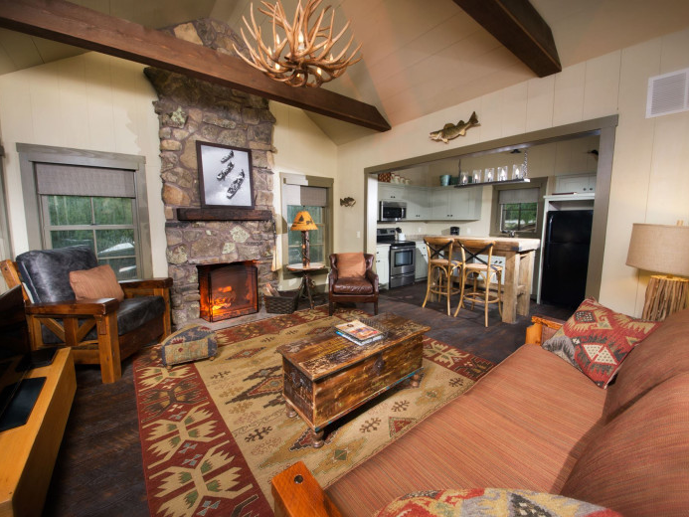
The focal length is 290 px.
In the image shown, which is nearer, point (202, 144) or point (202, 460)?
point (202, 460)

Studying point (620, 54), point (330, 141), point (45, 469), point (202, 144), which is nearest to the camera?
point (45, 469)

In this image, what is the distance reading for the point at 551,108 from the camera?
109 inches

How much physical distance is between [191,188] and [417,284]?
4294 millimetres

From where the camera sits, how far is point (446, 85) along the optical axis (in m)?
3.29

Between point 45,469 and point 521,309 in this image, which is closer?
point 45,469

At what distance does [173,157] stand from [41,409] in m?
2.93

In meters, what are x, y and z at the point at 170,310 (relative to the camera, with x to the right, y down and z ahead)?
(-2.09, 0.63, 3.38)

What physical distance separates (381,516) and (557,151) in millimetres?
5588

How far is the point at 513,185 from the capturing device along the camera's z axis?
5.26 metres

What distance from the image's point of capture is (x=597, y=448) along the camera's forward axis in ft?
2.77

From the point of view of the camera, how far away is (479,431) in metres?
1.20

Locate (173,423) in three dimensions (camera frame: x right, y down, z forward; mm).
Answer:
(-1110, 1065, 1828)

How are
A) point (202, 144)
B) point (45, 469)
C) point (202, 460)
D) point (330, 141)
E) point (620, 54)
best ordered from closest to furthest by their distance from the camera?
point (45, 469) < point (202, 460) < point (620, 54) < point (202, 144) < point (330, 141)

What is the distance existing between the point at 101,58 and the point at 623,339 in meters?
5.18

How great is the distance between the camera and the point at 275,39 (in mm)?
1773

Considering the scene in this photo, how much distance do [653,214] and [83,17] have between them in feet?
15.2

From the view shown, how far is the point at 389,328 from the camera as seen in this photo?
7.14 ft

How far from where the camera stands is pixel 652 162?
7.46 feet

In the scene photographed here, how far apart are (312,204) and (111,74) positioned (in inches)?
118

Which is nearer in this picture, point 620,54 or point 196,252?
point 620,54

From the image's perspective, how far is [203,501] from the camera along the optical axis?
1.33 metres

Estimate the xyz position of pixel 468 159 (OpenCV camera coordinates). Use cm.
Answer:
(252, -202, 586)
